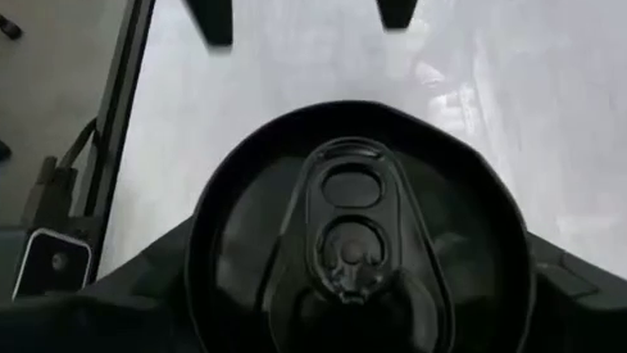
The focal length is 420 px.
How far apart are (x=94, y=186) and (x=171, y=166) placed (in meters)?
0.049

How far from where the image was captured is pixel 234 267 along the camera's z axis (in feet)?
0.241

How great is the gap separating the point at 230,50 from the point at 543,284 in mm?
254

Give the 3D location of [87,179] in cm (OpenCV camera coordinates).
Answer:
(-14.0, 0.1, 25.2)

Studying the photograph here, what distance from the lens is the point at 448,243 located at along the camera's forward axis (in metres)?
0.074

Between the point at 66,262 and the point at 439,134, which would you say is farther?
the point at 66,262

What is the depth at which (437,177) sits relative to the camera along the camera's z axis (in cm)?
7.6

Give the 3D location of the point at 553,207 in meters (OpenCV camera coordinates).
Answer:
(0.127, 0.016, 0.223)

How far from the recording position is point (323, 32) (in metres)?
0.279

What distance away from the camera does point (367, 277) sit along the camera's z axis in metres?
0.067

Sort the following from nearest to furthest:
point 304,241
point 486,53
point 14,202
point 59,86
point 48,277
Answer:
point 304,241 → point 48,277 → point 486,53 → point 14,202 → point 59,86

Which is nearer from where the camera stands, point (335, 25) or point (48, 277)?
point (48, 277)

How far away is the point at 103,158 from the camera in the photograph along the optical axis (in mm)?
259

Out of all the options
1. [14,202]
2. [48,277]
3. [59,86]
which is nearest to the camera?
[48,277]

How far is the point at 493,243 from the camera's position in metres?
0.074

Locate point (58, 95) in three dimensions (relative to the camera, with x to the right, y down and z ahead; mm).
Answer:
(-817, -259, 1282)

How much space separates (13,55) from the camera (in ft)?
4.463

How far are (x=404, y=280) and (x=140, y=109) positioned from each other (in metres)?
0.248

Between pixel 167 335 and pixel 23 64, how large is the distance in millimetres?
1645

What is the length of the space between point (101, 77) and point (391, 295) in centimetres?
144.0

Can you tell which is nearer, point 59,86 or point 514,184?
point 514,184

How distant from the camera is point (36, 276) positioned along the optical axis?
0.189 meters

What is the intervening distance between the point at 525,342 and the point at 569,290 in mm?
15
